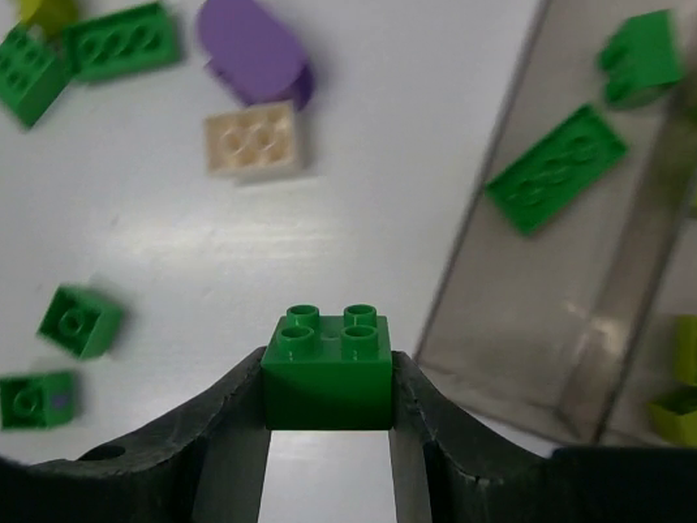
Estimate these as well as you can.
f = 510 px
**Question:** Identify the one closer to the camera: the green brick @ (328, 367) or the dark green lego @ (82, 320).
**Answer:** The green brick

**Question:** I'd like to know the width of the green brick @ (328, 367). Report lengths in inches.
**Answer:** 1.3 in

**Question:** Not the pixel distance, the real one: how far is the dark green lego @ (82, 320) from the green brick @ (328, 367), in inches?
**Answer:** 8.0 in

